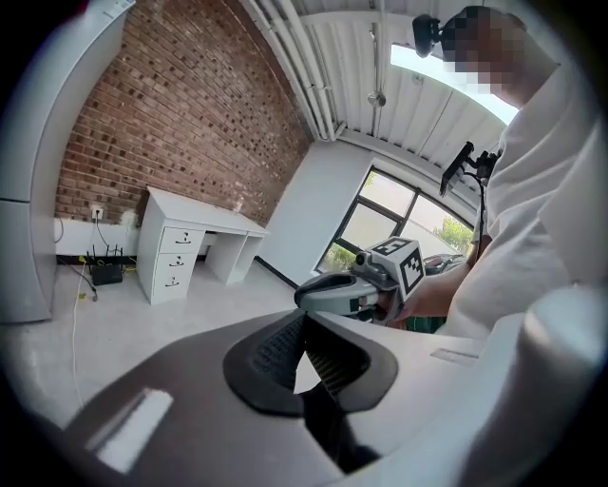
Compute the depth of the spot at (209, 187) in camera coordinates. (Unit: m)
1.33 m
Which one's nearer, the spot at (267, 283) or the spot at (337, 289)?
The spot at (337, 289)
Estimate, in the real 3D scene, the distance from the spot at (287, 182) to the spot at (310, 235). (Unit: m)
1.07 m
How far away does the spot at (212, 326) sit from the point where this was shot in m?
0.93 m
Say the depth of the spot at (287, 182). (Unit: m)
2.51 m
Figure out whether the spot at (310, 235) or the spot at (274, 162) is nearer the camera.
The spot at (274, 162)
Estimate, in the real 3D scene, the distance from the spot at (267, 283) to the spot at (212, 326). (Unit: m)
1.18 m
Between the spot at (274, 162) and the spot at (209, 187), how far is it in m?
1.04 m
